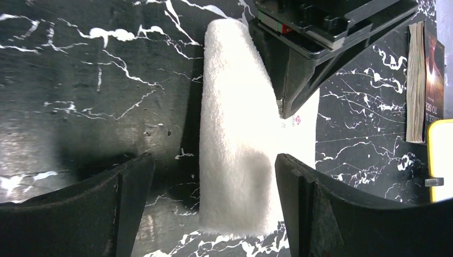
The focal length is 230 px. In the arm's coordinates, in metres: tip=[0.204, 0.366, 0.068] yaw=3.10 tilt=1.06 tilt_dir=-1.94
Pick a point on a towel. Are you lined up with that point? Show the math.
Towel: at (244, 139)
Going straight down, the gripper lands at: (203, 157)
Error right in the image ~ 0.023 m
Error up in the image ~ 0.012 m
Image right, in the arm's axes = (cos(yaw), sin(yaw)) = (cos(3.10), sin(3.10)) = (-0.999, 0.042)
Image up, in the arm's axes = (-sin(yaw), cos(yaw)) = (-0.042, -0.999)
Move = error right * image right + error up * image up = 0.023 * (-0.999, 0.042) + 0.012 * (-0.042, -0.999) = (-0.023, -0.011) m
Goal = tip + move = (0.204, 0.366) + (-0.023, -0.011) = (0.181, 0.355) m
Length of the move = sqrt((-0.023)**2 + (-0.011)**2) = 0.025 m
Lined up (within 0.02 m)? 0.025 >= 0.02, so no
